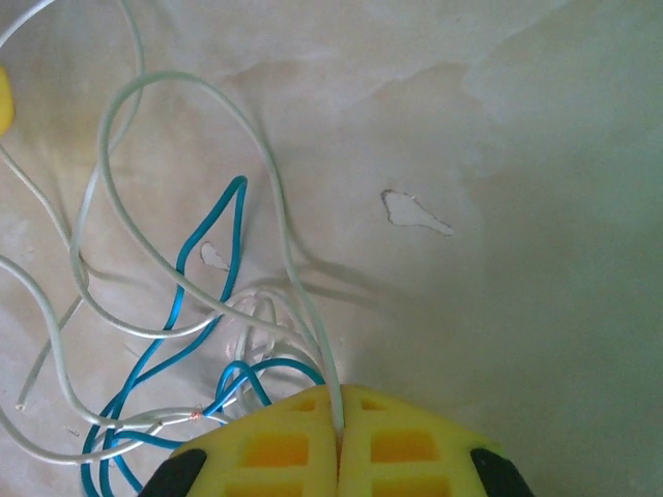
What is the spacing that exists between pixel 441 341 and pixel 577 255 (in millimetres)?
31

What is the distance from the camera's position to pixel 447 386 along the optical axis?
8.7 centimetres

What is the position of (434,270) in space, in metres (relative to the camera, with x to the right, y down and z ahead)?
(0.022, 0.004, 0.086)

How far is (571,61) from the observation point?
7.3cm

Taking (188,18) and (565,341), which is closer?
(565,341)

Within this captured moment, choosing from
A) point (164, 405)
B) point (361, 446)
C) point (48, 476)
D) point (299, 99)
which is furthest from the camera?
point (48, 476)

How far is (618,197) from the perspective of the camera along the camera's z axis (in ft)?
0.238

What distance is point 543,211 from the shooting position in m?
0.077

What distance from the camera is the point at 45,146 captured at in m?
0.126

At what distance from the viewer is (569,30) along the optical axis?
0.239ft

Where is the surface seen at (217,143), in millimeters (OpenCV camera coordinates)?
(-29, -28, 103)

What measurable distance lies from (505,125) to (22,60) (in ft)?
0.470

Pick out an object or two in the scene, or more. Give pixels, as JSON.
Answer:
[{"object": "white cable", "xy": [301, 291]}]

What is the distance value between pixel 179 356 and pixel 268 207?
51mm

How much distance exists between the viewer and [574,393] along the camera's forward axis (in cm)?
7.8

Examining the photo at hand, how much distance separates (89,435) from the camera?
0.130m

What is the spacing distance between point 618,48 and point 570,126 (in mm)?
15

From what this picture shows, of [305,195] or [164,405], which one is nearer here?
[305,195]
